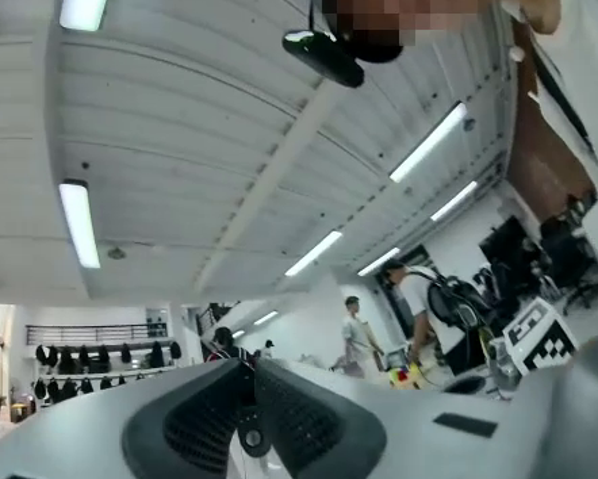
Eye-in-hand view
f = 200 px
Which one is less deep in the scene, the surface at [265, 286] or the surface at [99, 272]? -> the surface at [99, 272]
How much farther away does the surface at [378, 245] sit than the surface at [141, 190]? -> 3.93 metres
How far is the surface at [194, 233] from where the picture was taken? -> 2.39 metres
